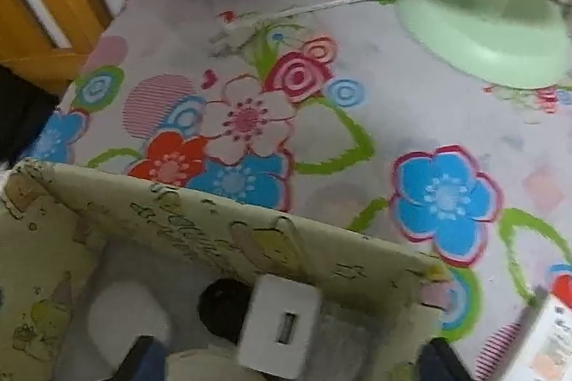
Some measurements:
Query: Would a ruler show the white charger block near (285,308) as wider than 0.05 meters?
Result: No
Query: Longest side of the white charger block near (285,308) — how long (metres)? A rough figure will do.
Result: 0.04
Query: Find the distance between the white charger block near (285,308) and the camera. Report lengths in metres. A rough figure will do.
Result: 0.16
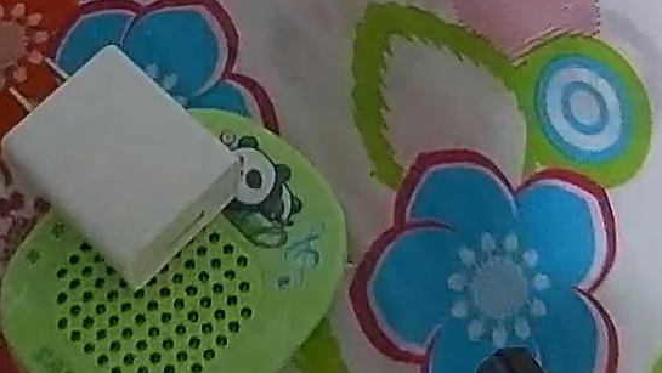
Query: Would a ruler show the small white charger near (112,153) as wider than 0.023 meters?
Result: Yes
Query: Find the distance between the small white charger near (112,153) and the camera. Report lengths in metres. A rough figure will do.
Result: 0.18
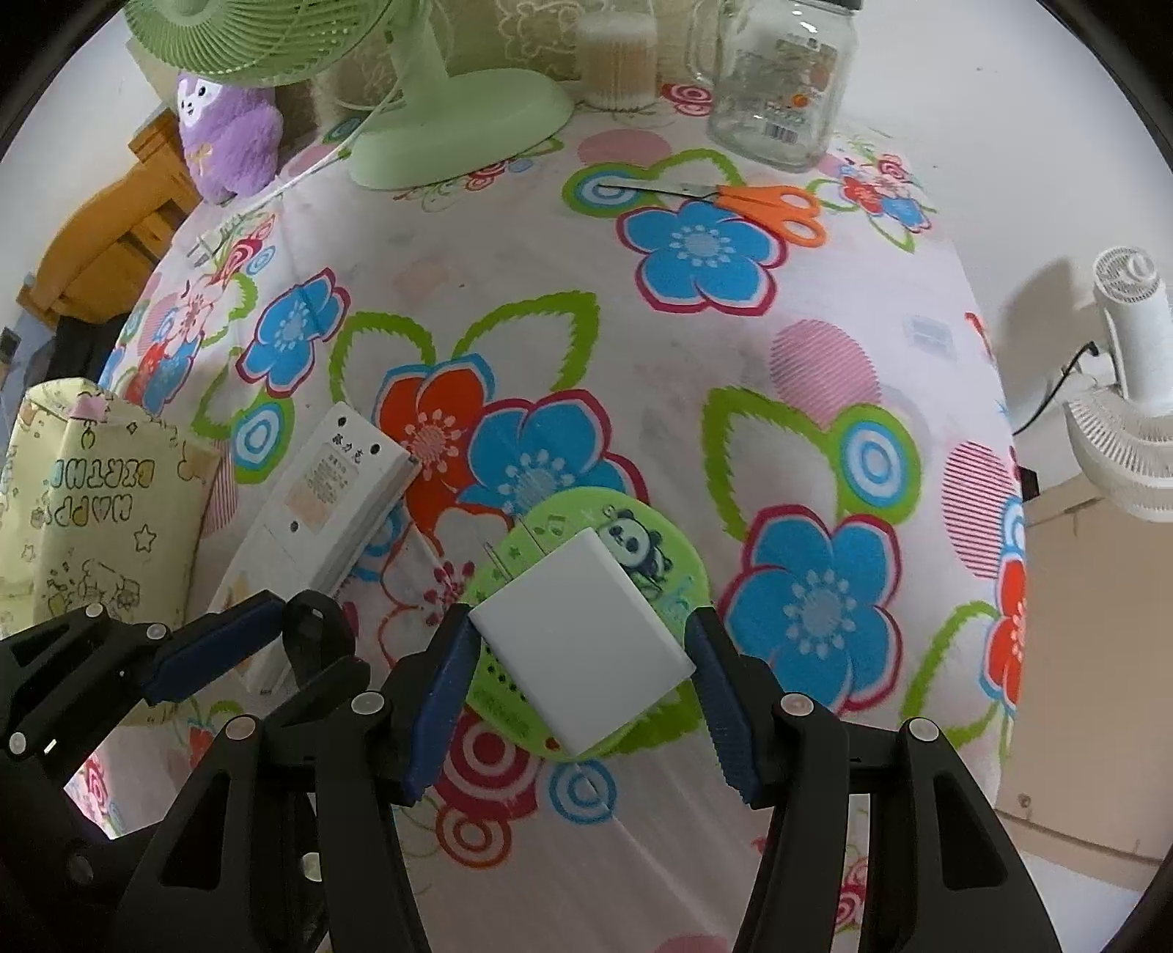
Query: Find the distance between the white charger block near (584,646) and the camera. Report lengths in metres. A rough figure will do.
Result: 0.10
